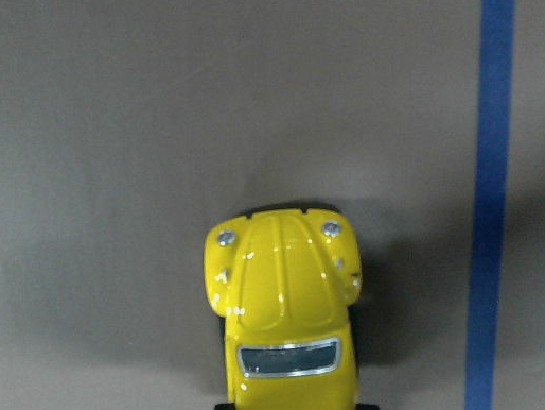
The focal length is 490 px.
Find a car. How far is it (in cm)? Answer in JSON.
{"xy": [284, 315], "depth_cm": 14.6}
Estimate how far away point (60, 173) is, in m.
0.16
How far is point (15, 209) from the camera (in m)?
0.16
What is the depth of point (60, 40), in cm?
14.7
